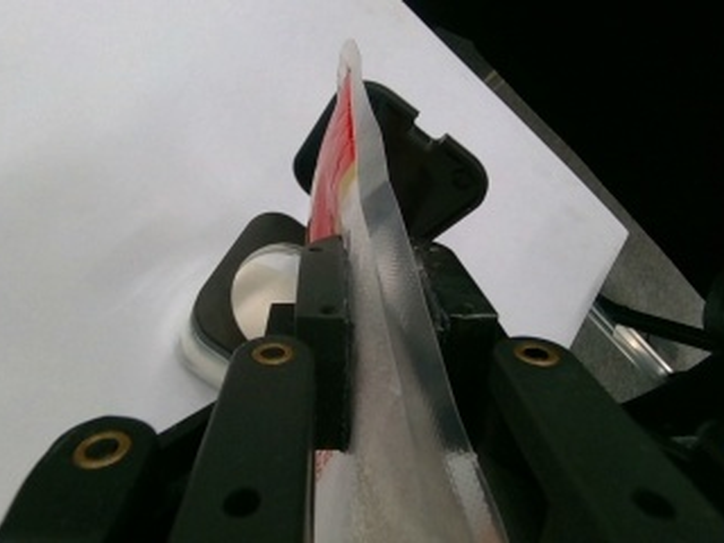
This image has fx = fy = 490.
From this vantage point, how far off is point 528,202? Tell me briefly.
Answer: From the viewpoint of this photo, point 528,202 is 43.6 cm away.
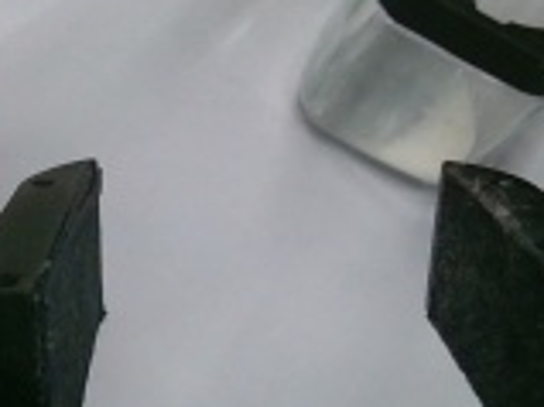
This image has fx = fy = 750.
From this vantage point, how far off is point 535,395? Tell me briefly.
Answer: From the viewpoint of this photo, point 535,395 is 8.1 cm away.
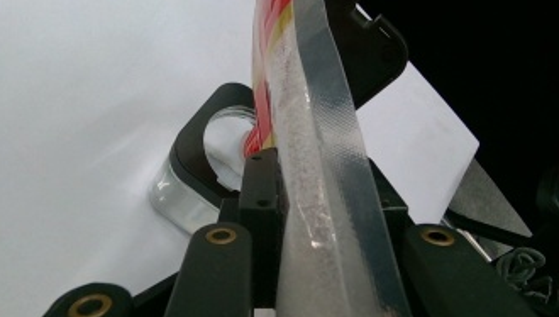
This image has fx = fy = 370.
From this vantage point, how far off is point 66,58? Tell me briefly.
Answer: From the viewpoint of this photo, point 66,58 is 26.8 cm away.
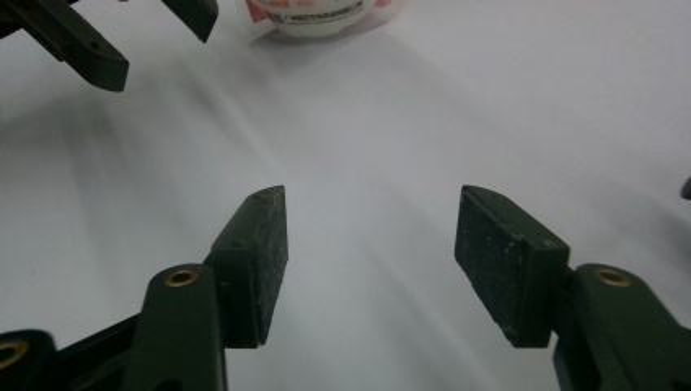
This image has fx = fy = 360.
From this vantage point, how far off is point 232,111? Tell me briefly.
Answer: From the viewpoint of this photo, point 232,111 is 25.1 cm away.
